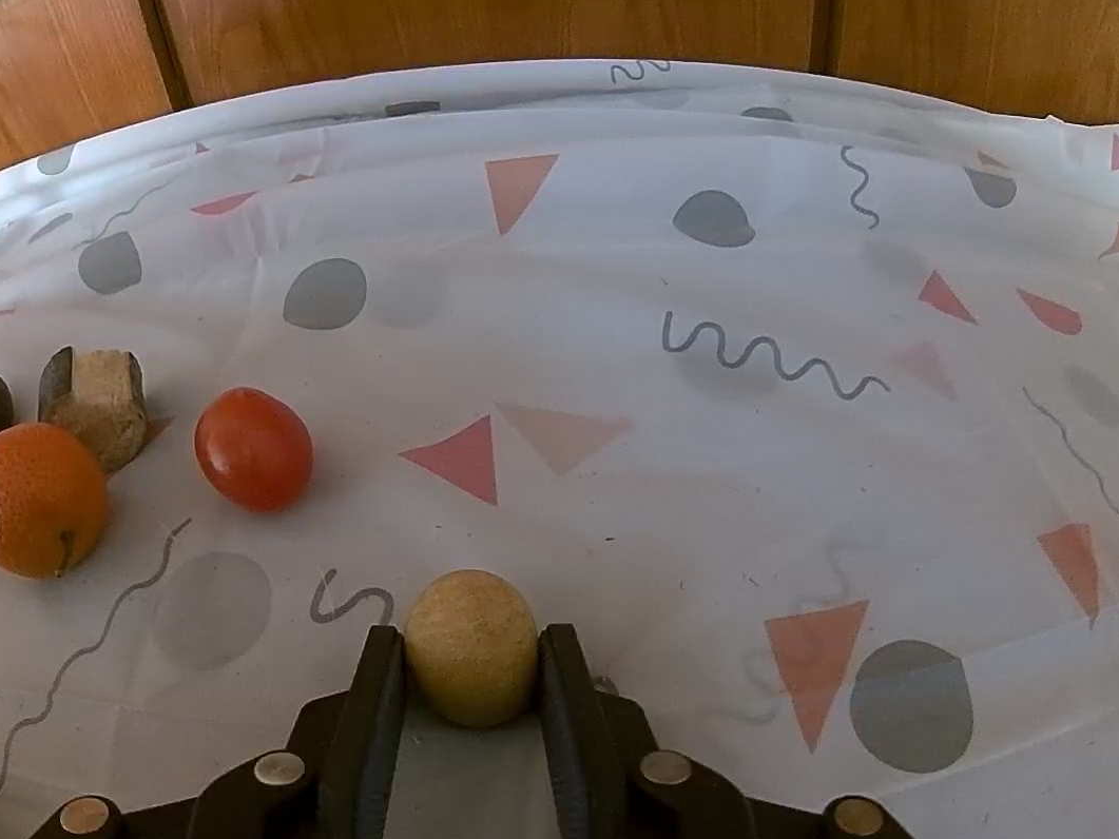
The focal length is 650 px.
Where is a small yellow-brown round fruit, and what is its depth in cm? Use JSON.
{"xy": [469, 632], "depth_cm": 10.9}
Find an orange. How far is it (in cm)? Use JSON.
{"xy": [36, 500], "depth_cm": 12.7}
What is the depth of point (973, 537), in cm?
12.3
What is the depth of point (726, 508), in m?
0.139
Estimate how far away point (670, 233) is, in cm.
20.8
